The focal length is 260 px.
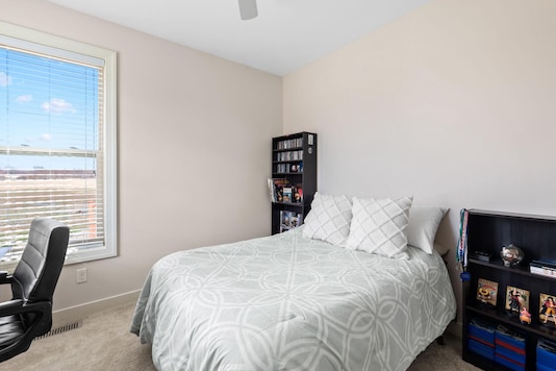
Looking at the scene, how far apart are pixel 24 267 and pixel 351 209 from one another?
2.35 m

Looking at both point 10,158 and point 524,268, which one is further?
point 10,158

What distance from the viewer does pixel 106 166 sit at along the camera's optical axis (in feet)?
7.78

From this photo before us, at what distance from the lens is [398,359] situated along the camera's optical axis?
1378 millimetres

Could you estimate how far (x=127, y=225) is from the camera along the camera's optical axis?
2.50 m

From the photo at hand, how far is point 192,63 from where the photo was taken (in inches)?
112

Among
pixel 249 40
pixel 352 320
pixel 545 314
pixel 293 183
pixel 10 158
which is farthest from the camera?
pixel 293 183

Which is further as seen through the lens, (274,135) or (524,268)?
(274,135)

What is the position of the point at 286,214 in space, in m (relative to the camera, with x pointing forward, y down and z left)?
(3.48, 0.38, -0.11)

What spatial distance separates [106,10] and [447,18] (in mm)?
2920

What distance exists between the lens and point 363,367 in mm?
1191

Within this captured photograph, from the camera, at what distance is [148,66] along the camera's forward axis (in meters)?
2.57

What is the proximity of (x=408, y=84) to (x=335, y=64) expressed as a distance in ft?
3.09

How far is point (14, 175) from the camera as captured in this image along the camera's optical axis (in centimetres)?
199

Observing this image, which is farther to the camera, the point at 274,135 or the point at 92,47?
the point at 274,135

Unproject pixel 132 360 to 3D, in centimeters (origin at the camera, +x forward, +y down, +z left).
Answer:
(173, 118, 99)

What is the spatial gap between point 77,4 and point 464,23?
10.5 ft

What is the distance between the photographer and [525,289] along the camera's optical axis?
1.78 metres

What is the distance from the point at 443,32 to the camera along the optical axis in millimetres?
2144

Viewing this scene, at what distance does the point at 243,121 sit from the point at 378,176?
177 cm

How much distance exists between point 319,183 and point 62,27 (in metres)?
2.94

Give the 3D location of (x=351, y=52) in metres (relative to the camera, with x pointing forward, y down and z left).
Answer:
(2.81, -1.46, -0.80)

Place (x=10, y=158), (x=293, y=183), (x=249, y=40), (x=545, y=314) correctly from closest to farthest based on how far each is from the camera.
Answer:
(x=545, y=314)
(x=10, y=158)
(x=249, y=40)
(x=293, y=183)
